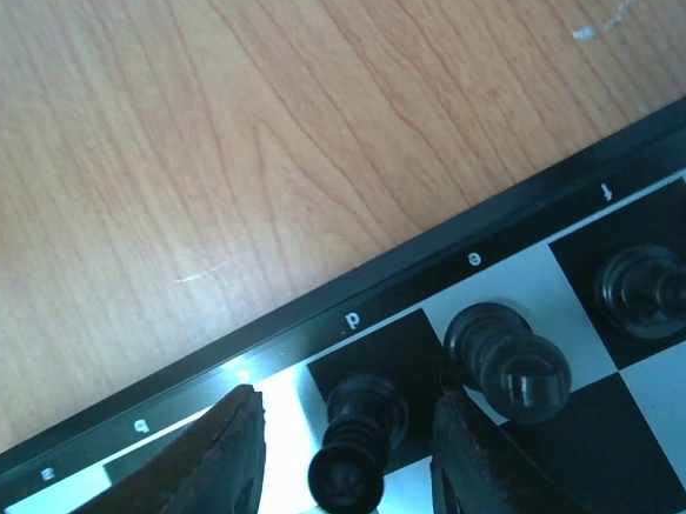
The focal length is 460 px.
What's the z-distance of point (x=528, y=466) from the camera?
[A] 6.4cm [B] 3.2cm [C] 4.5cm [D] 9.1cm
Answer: [A]
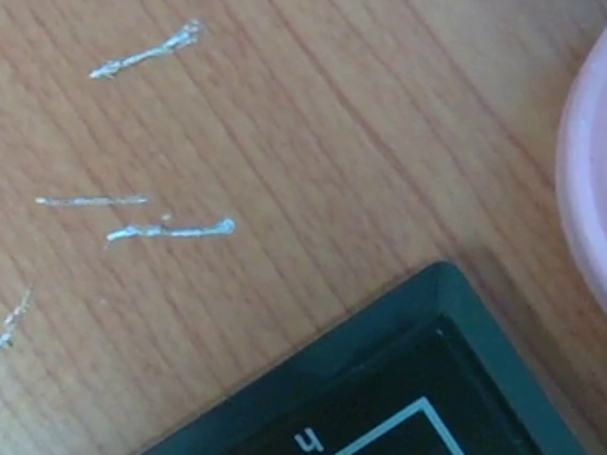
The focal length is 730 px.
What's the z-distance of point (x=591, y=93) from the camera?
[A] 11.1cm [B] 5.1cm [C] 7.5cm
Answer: [A]
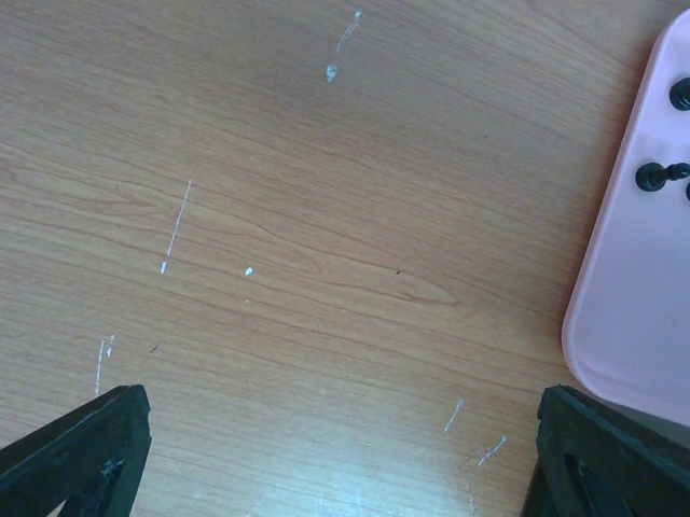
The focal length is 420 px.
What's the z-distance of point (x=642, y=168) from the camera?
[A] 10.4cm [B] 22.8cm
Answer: [B]
